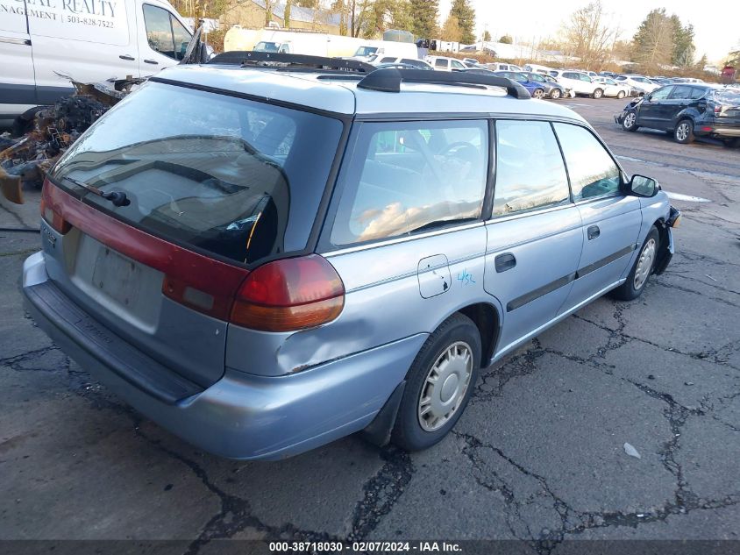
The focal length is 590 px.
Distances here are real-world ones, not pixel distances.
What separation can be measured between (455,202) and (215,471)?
168 centimetres

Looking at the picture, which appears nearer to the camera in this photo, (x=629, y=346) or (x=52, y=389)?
(x=52, y=389)

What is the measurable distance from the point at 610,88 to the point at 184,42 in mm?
37650

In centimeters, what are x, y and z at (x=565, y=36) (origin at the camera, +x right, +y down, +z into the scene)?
(2431, -3005, 7377)

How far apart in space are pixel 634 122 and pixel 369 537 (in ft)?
68.7

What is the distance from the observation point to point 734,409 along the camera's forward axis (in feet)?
11.9

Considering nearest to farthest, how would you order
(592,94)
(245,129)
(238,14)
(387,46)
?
(245,129) < (387,46) < (592,94) < (238,14)

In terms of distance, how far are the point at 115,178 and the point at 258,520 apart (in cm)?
158

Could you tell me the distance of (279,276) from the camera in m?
2.07

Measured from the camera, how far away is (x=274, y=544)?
235 cm

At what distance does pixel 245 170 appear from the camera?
92.1 inches

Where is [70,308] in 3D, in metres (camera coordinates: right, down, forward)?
(-1.37, 0.14, 2.70)

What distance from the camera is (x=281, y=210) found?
2.16 m

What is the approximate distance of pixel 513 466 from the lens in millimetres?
2936

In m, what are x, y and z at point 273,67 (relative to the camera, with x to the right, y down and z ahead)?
(-0.53, -1.16, 3.27)

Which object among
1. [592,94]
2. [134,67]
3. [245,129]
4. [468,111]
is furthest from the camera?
[592,94]

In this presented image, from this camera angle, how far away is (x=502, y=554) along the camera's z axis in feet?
7.84

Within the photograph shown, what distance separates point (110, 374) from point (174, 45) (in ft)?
29.3

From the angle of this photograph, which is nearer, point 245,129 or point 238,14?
point 245,129

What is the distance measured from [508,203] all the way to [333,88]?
3.99 feet

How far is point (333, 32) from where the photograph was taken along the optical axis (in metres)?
51.9

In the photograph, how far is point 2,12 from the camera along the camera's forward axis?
8.03 m
